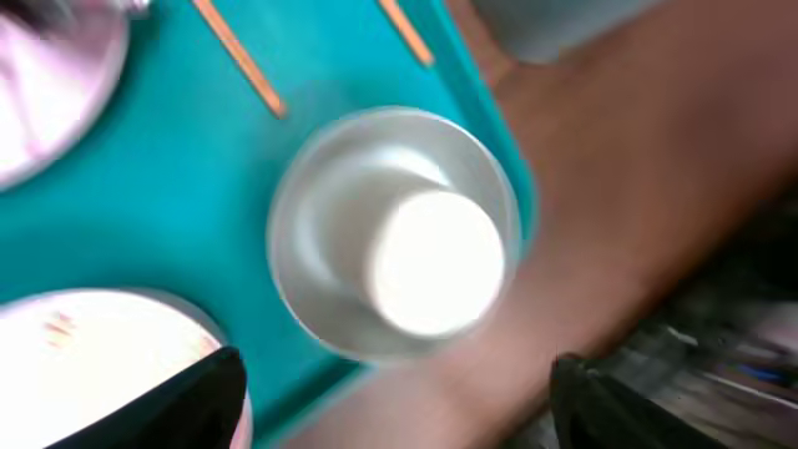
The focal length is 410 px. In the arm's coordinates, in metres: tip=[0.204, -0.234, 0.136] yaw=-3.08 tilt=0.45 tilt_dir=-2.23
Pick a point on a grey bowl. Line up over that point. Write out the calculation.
Grey bowl: at (324, 225)
Spot straight below the gripper: (329, 265)
Error right in the image ~ -0.002 m
Error up in the image ~ 0.020 m
Image right, in the arm's axes = (cos(yaw), sin(yaw)) = (cos(-3.08), sin(-3.08)) = (-0.998, -0.062)
Image up, in the arm's axes = (-sin(yaw), cos(yaw)) = (0.062, -0.998)
Move = error right * image right + error up * image up = -0.002 * (-0.998, -0.062) + 0.020 * (0.062, -0.998) = (0.003, -0.020) m
Goal = tip + move = (0.204, -0.234) + (0.003, -0.020) = (0.207, -0.254) m
Distance to move = sqrt(0.003**2 + (-0.020)**2) = 0.02022 m
Already lined up (within 0.02 m)? 0.02022 >= 0.02, so no
